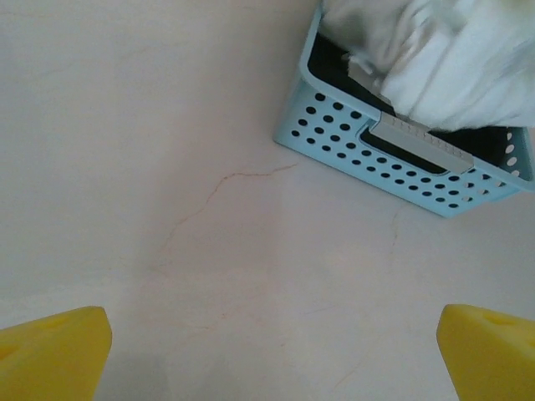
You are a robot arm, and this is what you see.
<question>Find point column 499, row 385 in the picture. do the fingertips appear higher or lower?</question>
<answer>Higher.</answer>
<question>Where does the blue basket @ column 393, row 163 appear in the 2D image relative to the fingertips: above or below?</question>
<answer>Above.</answer>
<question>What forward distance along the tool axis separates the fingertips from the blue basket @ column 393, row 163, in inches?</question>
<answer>7.3 inches.</answer>
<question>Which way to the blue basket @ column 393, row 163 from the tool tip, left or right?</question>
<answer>Right.</answer>
